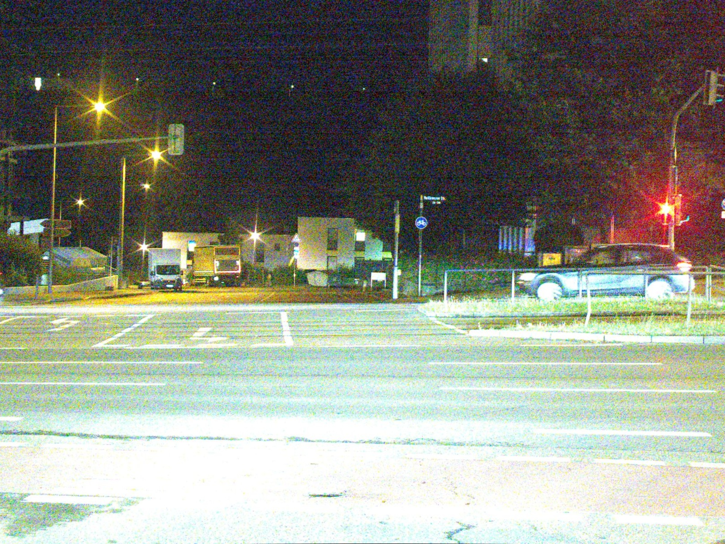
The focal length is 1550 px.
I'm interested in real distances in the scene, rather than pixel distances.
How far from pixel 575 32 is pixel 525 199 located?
7.11 meters

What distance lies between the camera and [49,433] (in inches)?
506

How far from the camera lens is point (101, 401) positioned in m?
15.4

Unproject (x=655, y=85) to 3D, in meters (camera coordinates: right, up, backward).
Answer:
(9.98, 6.32, -52.81)

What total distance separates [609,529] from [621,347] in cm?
1410

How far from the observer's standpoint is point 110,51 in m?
31.4

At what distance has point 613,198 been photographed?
169 ft

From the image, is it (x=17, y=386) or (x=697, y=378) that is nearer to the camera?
(x=17, y=386)

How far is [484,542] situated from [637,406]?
7.51 m

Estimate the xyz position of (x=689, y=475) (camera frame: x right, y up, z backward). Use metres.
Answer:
(2.36, -1.46, -11.19)

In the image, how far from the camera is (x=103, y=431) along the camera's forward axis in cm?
1301

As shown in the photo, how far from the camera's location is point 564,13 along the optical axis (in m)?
63.0

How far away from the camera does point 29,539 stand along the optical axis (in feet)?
26.8

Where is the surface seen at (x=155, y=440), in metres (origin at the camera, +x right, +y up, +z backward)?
(-1.67, -1.35, -12.51)

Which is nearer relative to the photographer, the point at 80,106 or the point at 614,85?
the point at 614,85

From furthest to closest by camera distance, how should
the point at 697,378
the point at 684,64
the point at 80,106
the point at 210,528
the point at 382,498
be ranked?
the point at 80,106 > the point at 684,64 > the point at 697,378 > the point at 382,498 > the point at 210,528

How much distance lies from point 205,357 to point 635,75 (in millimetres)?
35064

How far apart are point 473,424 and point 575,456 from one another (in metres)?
2.08

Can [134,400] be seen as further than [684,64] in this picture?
No

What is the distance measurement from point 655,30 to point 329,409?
129ft

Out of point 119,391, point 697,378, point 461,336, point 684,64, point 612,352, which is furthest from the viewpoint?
point 684,64

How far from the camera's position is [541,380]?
18333mm

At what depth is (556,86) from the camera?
52380 mm
